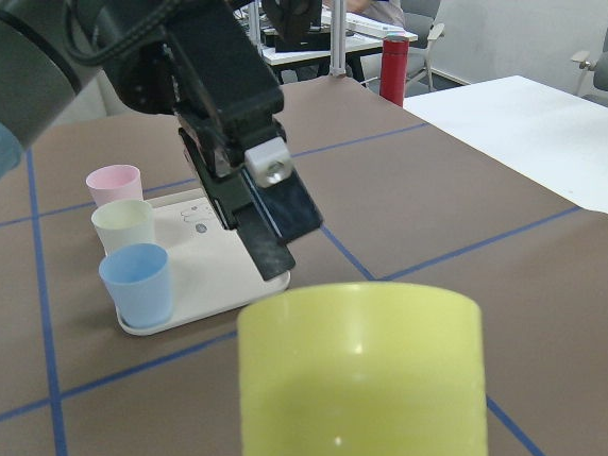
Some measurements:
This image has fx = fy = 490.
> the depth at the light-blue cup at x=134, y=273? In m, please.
0.602 m
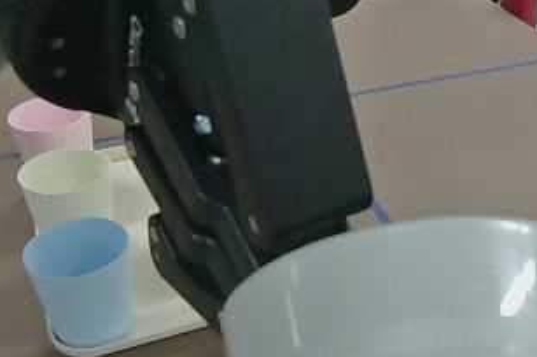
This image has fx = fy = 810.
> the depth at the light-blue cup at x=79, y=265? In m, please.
0.648 m
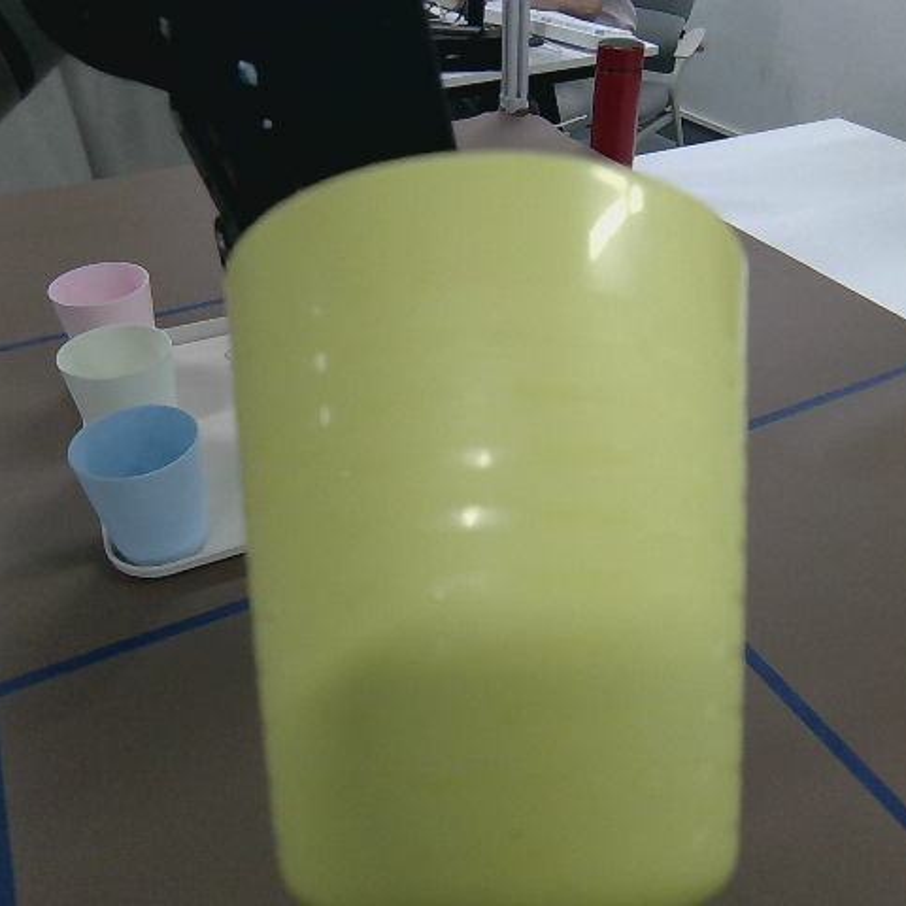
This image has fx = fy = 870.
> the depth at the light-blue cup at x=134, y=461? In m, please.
0.572 m
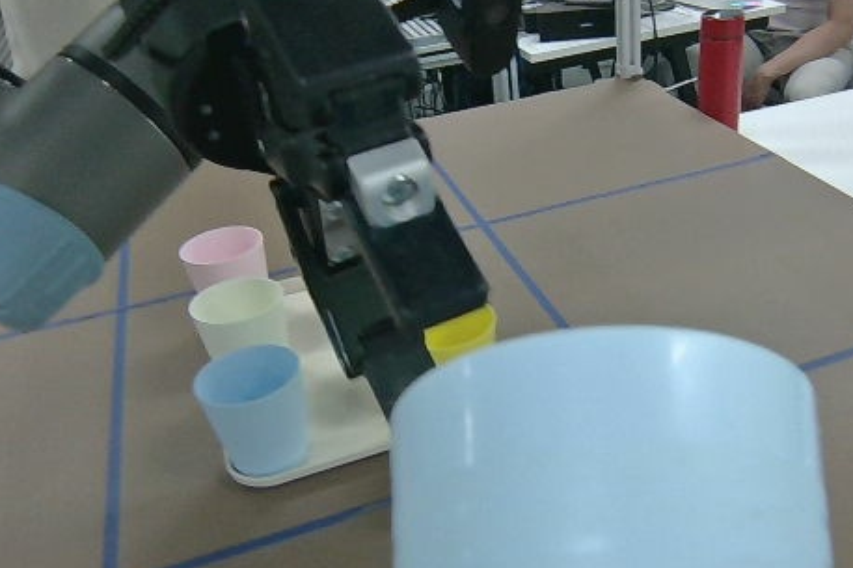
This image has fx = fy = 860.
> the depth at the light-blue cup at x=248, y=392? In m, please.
0.670 m
